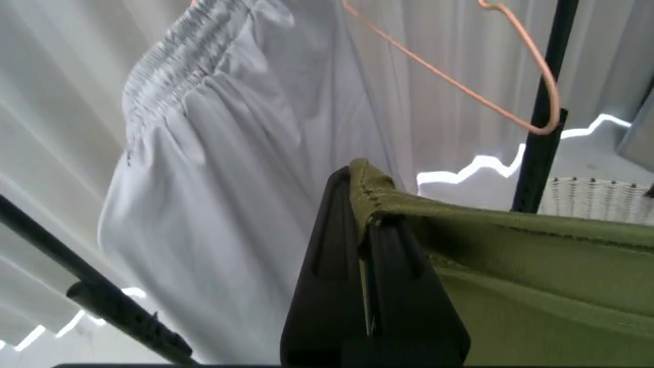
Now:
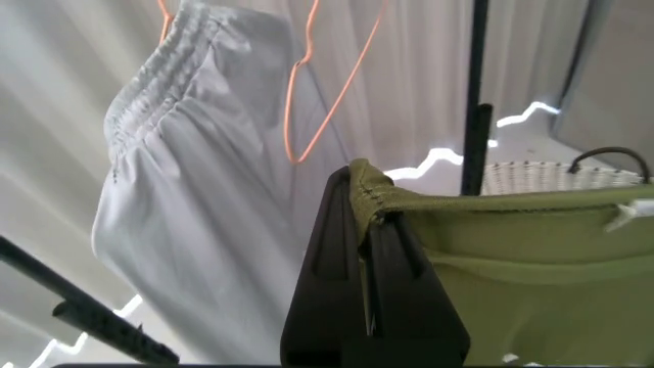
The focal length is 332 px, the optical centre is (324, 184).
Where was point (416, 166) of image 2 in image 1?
[456, 172]
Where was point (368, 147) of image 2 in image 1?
[406, 149]
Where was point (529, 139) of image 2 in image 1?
[592, 154]
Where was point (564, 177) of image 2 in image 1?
[639, 201]
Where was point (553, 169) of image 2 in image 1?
[625, 190]
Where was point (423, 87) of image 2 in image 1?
[474, 89]
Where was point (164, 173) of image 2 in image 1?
[186, 158]
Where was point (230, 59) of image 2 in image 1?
[270, 34]
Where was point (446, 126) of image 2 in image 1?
[495, 132]
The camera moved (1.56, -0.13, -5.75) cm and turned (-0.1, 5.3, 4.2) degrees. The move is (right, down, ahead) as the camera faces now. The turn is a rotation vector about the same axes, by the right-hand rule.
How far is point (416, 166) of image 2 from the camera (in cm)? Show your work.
Same point in image 1: (456, 172)
Lens distortion: small
Corrected for the turn = (456, 172) rotated by (0.1, -5.3, -4.2) degrees = (420, 164)
Shift in x = 420 - 416 = 4 px, too small to triangulate
Depth by eye ≈ 150.8 cm
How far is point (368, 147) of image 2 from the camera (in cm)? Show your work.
Same point in image 1: (406, 149)
Lens distortion: small
Corrected for the turn = (406, 149) rotated by (0.1, -5.3, -4.2) degrees = (371, 144)
Shift in x = 371 - 368 = 3 px, too small to triangulate
Depth by eye ≈ 128.9 cm
